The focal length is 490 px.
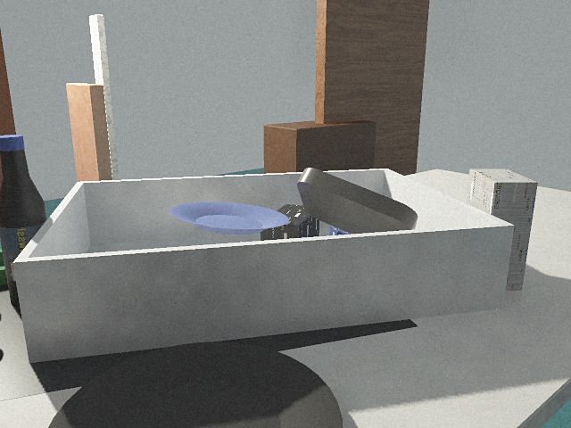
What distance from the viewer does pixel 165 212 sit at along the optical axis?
3.054 feet

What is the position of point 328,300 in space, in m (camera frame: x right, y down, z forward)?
(0.054, 0.108, 0.615)

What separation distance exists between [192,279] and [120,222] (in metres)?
0.407

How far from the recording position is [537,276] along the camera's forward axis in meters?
0.786

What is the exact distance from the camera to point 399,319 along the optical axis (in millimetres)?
646

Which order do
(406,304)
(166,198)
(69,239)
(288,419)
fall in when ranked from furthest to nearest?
(166,198)
(69,239)
(406,304)
(288,419)

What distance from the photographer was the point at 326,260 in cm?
59.9

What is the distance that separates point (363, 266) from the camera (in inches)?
24.11

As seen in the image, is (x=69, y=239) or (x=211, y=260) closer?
(x=211, y=260)

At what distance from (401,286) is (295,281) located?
5.59 inches

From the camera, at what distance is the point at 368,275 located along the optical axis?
0.618 meters

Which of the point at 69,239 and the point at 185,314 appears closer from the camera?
the point at 185,314

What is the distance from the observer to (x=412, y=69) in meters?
2.280

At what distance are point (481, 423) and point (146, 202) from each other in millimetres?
671

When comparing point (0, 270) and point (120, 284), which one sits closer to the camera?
point (120, 284)

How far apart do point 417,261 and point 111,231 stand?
57.2 cm

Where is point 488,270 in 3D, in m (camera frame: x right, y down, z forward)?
(0.270, 0.075, 0.657)

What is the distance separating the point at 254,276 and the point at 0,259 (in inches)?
19.59

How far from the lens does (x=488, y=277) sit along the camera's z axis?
0.660 meters

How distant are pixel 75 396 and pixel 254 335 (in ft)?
0.699

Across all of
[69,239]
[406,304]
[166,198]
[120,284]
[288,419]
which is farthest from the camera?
[166,198]

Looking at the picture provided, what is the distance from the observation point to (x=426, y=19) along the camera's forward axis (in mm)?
2268

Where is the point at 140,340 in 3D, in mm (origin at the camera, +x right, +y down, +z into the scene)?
(-168, 146, 573)
